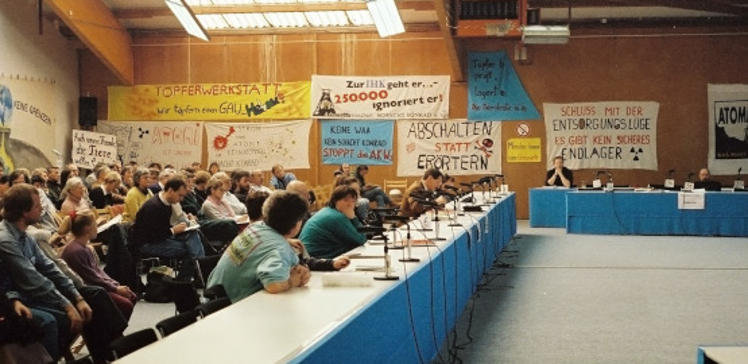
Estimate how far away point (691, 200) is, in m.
13.312
